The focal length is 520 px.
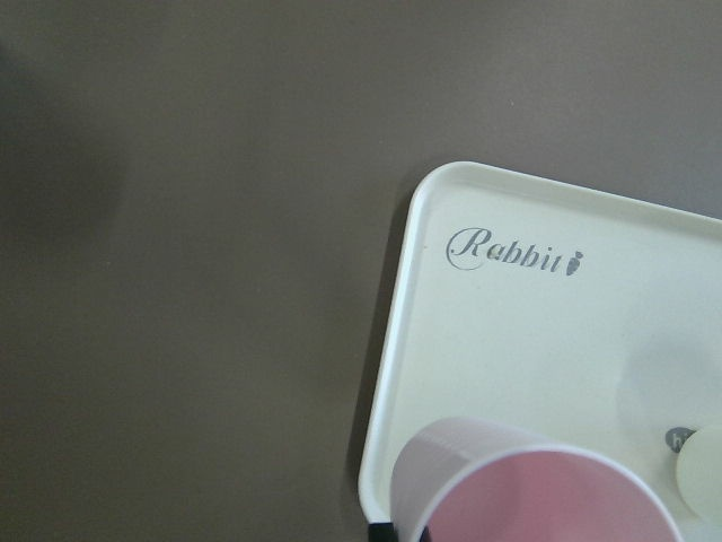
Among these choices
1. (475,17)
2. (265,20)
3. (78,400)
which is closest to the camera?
(78,400)

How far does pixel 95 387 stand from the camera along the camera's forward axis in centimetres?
28.2

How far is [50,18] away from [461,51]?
0.798ft

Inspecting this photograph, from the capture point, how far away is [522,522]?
222 mm

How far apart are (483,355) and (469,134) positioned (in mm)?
136

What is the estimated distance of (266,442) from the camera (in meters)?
0.291

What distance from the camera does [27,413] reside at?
275 millimetres

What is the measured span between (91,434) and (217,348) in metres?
0.078

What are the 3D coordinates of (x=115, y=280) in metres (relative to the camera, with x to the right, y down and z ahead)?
(-0.135, 0.004, 0.288)

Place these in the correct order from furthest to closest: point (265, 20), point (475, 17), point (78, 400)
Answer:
point (475, 17) → point (265, 20) → point (78, 400)

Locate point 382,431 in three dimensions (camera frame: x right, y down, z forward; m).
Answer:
(0.012, 0.090, 0.300)

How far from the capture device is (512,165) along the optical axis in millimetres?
329

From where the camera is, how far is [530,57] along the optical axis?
33.9 cm

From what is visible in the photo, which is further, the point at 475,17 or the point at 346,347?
the point at 475,17

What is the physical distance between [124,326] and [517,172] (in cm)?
24.3

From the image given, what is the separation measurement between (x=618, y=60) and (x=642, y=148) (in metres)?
0.061

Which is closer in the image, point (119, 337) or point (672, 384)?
point (119, 337)

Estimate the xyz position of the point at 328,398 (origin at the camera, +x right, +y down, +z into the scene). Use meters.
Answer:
(-0.019, 0.070, 0.299)

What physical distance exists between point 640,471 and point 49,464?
13.33 inches

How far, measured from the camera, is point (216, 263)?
29.7 centimetres

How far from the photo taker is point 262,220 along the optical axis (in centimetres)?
30.3

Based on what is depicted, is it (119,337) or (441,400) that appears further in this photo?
(441,400)

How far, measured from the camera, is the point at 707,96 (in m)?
0.355
